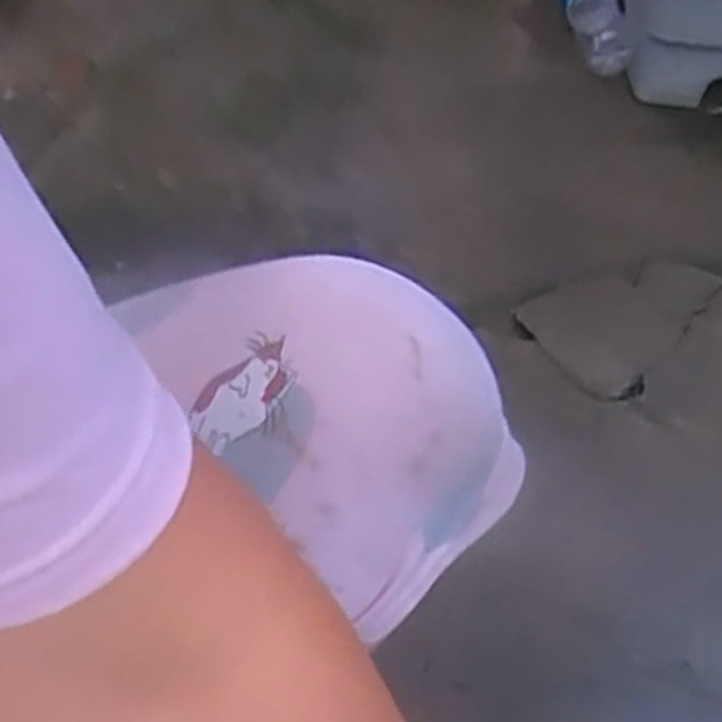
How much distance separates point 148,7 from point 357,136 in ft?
1.23

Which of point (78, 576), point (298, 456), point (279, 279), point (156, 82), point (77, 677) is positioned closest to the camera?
point (78, 576)

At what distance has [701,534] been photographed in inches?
36.10

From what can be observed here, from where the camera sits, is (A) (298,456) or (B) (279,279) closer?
(A) (298,456)

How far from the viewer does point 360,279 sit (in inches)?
15.45

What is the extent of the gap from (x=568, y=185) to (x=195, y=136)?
1.477ft

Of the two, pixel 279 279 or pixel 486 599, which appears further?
pixel 486 599

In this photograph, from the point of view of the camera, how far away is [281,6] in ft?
4.69

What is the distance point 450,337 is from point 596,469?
622 mm

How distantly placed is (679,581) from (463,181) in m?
0.57

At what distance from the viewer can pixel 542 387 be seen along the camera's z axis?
1011 millimetres

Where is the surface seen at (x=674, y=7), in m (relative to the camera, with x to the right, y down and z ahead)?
(0.375, -0.414, 1.211)

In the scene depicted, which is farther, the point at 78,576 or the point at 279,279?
the point at 279,279

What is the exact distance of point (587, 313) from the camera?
1.06 m

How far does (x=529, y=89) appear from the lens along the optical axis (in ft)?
4.12

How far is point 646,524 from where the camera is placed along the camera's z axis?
0.93 m

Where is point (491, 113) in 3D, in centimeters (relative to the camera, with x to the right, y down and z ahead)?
(16.4, -29.9, 125.0)

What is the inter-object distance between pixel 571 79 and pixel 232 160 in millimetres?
444

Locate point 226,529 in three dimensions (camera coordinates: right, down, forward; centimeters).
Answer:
(-3.8, 4.9, 27.8)

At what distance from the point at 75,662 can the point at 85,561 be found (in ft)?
0.14

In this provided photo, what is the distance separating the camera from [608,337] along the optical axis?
3.429ft

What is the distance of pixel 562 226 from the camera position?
44.68 inches

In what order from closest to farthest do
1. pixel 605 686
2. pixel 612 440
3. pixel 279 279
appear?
pixel 279 279 < pixel 605 686 < pixel 612 440
